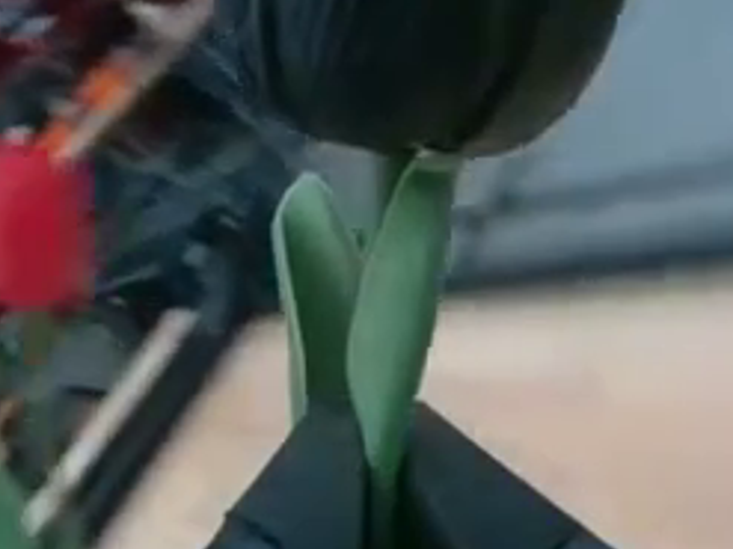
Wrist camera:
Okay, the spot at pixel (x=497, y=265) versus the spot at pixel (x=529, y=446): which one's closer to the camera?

The spot at pixel (x=529, y=446).

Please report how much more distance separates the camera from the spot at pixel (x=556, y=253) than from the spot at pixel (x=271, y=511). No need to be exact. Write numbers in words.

Twenty inches.

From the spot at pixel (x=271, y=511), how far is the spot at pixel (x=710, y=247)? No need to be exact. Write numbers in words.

Nineteen inches.

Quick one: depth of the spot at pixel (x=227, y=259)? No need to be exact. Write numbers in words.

Ninety-six inches.

